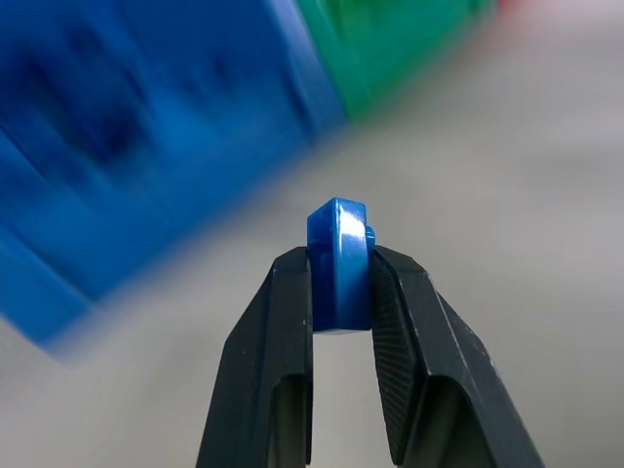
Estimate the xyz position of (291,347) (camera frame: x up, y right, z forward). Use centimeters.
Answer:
(-1.8, -0.3, 6.2)

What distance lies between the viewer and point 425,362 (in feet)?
0.20

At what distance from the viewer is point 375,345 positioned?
0.08 m

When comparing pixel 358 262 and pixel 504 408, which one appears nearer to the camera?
pixel 504 408

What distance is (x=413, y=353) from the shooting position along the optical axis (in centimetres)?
6.3

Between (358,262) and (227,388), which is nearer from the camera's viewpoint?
(227,388)

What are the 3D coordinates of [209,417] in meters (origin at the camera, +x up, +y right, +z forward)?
(-0.027, -0.015, 0.056)

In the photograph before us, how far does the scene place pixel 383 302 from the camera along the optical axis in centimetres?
8.0

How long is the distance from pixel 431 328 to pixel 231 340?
0.03 meters

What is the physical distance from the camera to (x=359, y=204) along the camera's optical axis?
0.309 feet

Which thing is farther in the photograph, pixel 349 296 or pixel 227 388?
pixel 349 296

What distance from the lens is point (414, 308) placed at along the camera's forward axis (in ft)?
0.23

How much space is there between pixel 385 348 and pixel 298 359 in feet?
0.07

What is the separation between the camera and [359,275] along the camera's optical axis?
0.09m

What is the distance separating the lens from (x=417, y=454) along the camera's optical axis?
6.5cm

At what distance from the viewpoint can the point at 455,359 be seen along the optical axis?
61 mm

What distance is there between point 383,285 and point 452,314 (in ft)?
0.06

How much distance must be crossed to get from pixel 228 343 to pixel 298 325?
12 millimetres

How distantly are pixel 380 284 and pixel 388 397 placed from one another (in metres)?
0.02

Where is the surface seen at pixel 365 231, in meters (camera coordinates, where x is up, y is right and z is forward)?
(0.001, 0.013, 0.092)

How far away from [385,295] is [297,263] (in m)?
0.02
